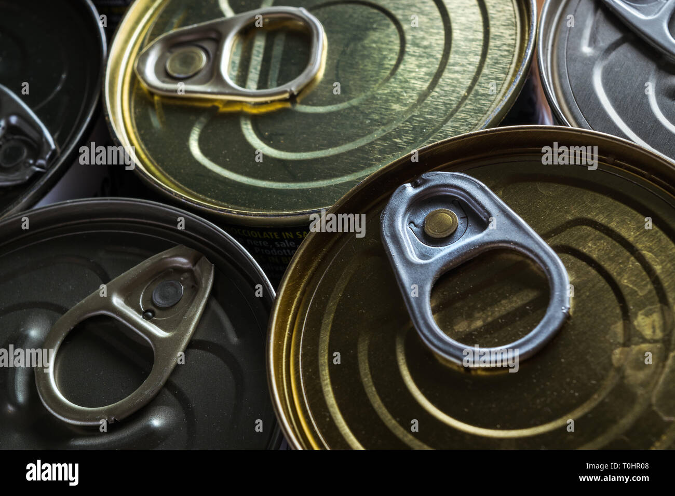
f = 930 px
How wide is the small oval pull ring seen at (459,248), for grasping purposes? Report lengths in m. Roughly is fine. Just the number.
0.02
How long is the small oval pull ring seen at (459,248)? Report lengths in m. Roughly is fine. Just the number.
0.04
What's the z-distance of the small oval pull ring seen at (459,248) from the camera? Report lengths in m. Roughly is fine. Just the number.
0.15
